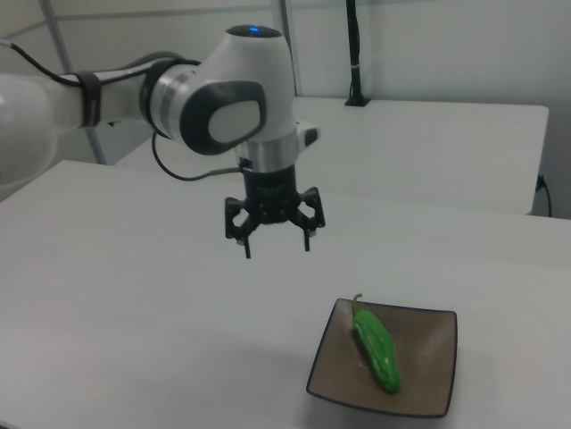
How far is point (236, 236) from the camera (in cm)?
82.1
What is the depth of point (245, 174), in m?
0.751
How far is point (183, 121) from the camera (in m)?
0.609
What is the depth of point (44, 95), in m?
0.514
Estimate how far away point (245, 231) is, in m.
0.812
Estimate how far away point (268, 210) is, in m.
0.795
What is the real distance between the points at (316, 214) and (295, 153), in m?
0.115
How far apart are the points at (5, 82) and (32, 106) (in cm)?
3.2
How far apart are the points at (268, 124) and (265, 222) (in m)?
0.177
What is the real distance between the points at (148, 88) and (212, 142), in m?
0.113
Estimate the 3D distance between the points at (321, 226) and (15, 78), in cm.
46.2
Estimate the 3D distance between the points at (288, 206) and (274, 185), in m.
0.062
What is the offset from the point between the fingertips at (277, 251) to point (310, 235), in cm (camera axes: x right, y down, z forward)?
5.0, -2.6, -2.0
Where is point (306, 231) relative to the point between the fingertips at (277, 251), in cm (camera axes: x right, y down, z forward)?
4.4, -3.3, -3.2
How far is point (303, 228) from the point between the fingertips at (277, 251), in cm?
6.5
